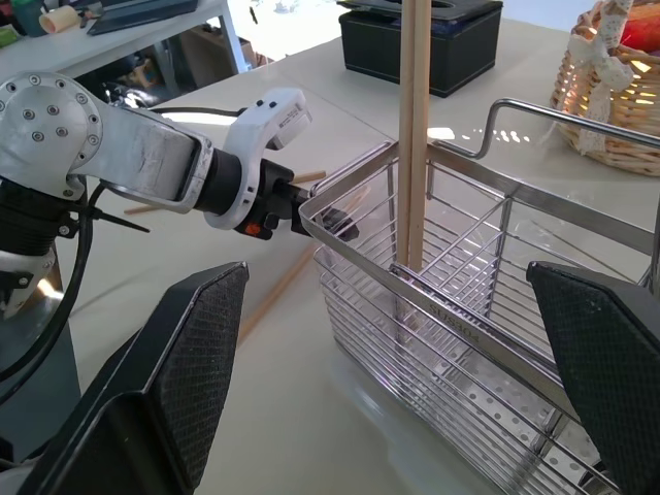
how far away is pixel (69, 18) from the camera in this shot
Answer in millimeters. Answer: Roughly 1325mm
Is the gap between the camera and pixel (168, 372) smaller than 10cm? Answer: Yes
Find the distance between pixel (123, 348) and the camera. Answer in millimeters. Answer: Roughly 64mm
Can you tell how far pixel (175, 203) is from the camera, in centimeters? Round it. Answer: Roughly 27cm
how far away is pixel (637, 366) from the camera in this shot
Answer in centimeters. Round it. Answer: Roughly 6cm
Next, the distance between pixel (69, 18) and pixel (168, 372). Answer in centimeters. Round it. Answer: Roughly 169cm
